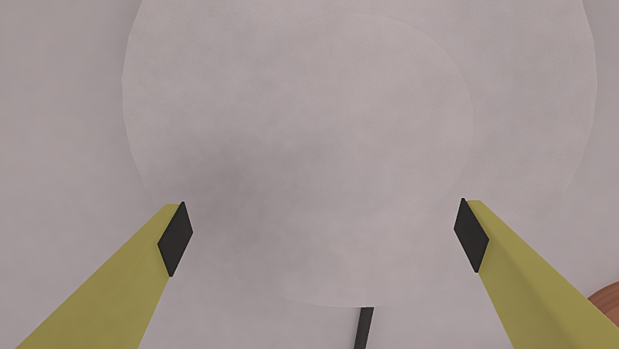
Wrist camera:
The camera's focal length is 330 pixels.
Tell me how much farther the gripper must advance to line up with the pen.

9.2 centimeters.

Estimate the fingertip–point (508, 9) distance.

14.1 centimeters.

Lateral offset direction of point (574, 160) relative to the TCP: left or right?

Right.

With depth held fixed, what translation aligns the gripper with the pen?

3.5 centimeters to the right, 20.5 centimeters down.

